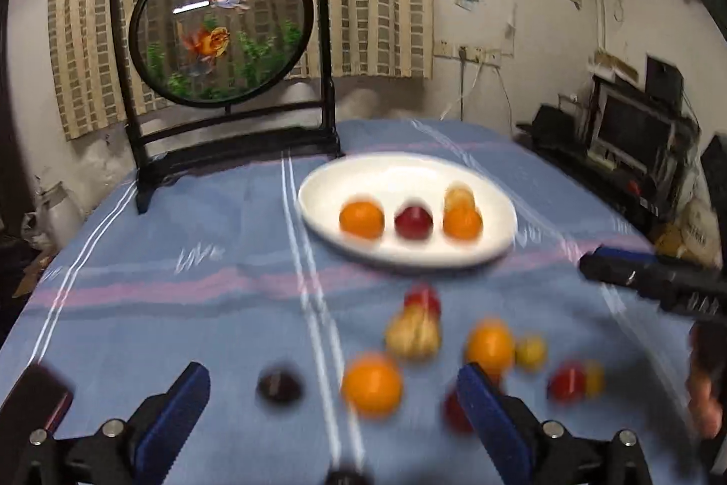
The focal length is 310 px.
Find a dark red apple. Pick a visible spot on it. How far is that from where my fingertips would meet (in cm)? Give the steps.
Where the fingertips would meet: pixel (331, 356), depth ≈ 13.1 cm
Dark red apple: pixel (414, 219), depth ≈ 29.0 cm
Forward = object depth - fingertip depth = 29.0 - 13.1 = 15.9 cm
Right of the fingertips ≈ 8.0 cm
Down from the fingertips ≈ -9.0 cm
Total distance = √(forward² + right² + down²) = √(15.9² + 8.0² + (-9.0)²) = 19.9 cm
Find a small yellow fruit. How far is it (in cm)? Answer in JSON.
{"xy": [531, 350], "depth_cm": 18.8}
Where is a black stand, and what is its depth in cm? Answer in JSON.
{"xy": [322, 140], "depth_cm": 49.8}
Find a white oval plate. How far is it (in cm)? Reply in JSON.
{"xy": [392, 179], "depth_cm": 41.1}
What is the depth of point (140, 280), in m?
0.288
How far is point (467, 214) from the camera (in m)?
0.291
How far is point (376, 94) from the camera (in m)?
1.032
